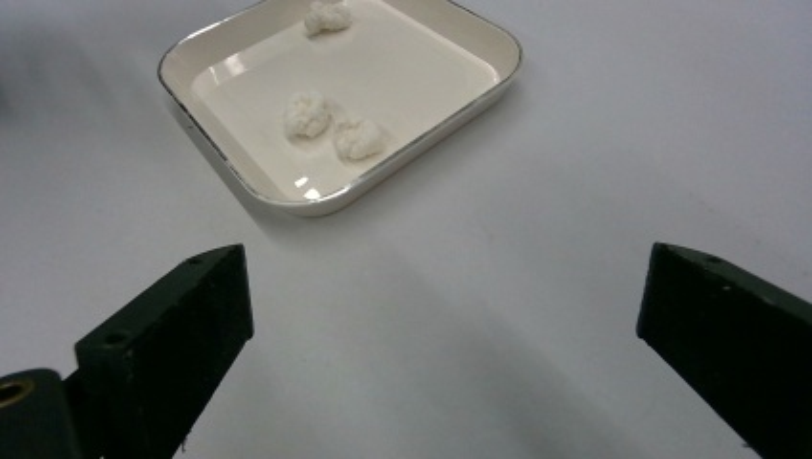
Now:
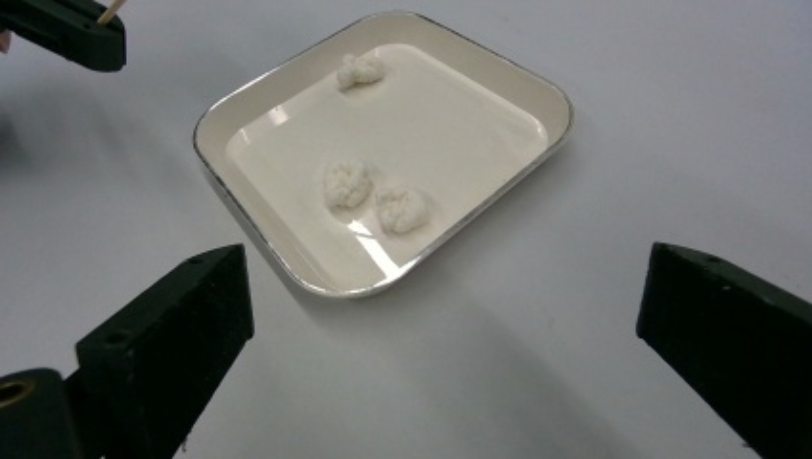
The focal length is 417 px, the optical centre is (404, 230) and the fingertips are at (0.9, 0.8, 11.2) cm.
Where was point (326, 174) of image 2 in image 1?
[287, 105]
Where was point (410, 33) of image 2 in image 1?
out of view
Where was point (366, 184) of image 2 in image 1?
[326, 116]
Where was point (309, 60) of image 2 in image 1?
[278, 4]
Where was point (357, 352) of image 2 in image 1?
[307, 262]
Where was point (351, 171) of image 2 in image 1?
[311, 102]
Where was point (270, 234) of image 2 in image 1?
[229, 155]
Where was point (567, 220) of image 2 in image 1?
[512, 152]
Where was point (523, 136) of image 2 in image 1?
[476, 79]
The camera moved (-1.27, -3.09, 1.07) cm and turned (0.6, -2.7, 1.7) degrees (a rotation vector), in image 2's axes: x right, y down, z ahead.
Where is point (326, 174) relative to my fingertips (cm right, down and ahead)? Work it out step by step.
Match in image 1: (287, 105)
Lens distortion: small
Without the rotation = (287, 105) rotated by (-0.6, 2.7, -1.7) degrees = (305, 114)
Shift in y = 114 - 174 = -60 px
Pixels from centre = 114 - 230 = -116 px
Depth = (focal length * move down - pixels from centre * move ahead) / shift = (417 * (-3.09) - (-116) * 1.07) / (-60) = (-1288.53 - (-124.12)) / (-60) = -1164.41 / (-60) = 19.4 cm
Right of the camera = (x - centre x) * depth / focal length = (326 - 404) * 19.4 / 417 = -3.6 cm
Down from the camera = (y - centre y) * depth / focal length = (174 - 230) * 19.4 / 417 = -2.6 cm
From the fingertips = (right, down, depth) - fingertips = (-3.6, -2.6, 19.4) - (0.9, 0.8, 11.2) = (-4.5, -3.4, 8.2) cm
Between the fingers? no
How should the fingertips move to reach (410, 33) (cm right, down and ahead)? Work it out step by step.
Match in image 1: out of view, so can't triangulate
Depth ≈ 25.1 cm
Right of the camera = (x - centre x) * depth / focal length = (410 - 404) * 25.1 / 417 = 0.4 cm
Down from the camera = (y - centre y) * depth / focal length = (33 - 230) * 25.1 / 417 = -11.9 cm
From the fingertips = (right, down, depth) - fingertips = (0.4, -11.9, 25.1) - (0.9, 0.8, 11.2) = (-0.5, -12.7, 13.9) cm
Between the fingers? no
